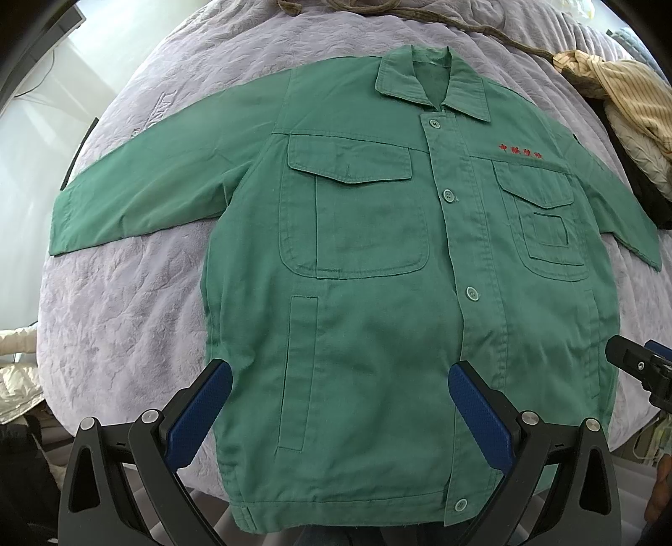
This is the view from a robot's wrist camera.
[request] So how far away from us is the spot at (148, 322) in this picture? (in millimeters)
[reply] roughly 229 millimeters
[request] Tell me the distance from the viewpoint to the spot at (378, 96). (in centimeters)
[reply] roughly 27.0 centimeters
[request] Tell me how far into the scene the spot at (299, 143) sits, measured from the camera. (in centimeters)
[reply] roughly 25.7 centimeters
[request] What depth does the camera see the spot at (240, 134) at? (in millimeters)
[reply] roughly 266 millimeters
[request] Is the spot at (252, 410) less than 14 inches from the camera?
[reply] yep
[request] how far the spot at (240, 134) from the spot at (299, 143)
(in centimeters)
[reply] roughly 8.4 centimeters
